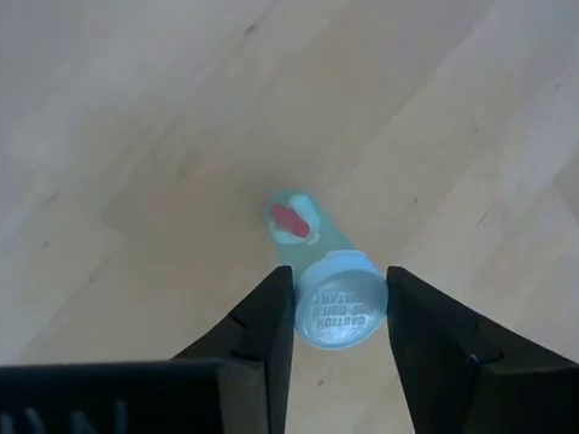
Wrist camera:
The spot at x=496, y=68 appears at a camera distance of 18 cm.
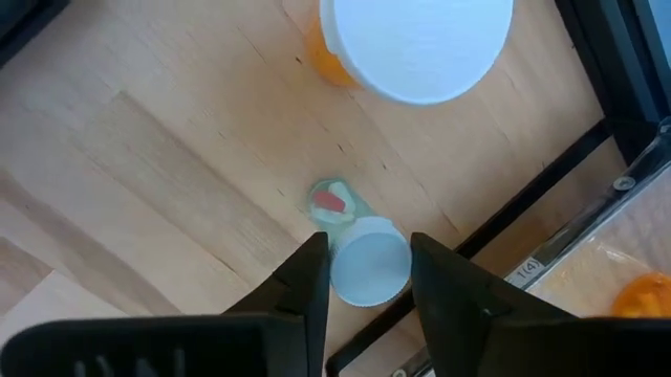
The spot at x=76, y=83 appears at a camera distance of 12 cm.
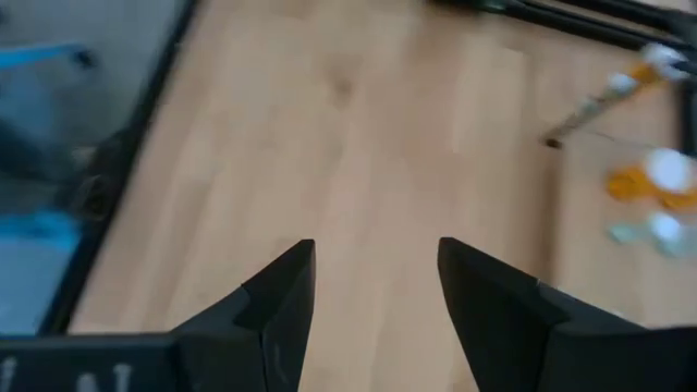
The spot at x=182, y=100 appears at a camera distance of 45 cm.
